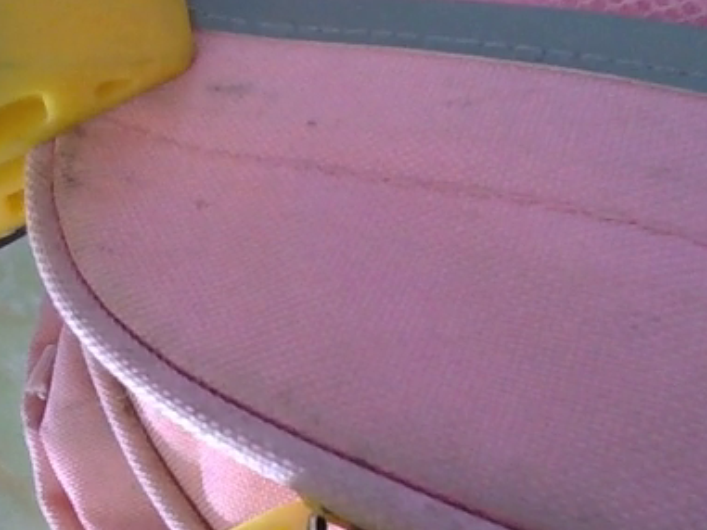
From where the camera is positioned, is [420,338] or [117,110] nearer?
[420,338]

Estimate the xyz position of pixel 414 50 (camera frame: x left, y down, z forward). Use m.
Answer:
(-0.007, -0.026, 0.088)

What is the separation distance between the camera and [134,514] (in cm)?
13.8

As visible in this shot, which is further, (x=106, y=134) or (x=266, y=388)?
(x=106, y=134)

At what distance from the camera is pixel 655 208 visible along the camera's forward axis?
72 mm

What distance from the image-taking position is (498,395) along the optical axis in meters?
0.07

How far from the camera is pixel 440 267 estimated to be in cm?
7.3

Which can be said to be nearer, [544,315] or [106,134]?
[544,315]

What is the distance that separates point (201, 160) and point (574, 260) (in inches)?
1.73

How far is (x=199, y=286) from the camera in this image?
76 millimetres

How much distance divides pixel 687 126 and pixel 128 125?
0.07m

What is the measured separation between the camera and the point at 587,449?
62mm

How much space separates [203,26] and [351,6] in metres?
0.02

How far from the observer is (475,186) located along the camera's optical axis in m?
0.08

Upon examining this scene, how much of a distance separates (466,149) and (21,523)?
227mm

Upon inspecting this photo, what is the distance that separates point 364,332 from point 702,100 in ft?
0.14

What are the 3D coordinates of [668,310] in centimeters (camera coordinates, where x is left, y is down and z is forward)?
(-2.9, 0.4, 6.7)

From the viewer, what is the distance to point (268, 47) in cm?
9.3

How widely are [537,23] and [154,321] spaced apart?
5.4cm

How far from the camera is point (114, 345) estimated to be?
0.238 ft

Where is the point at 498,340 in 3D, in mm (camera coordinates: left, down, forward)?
(-13, 7, 68)
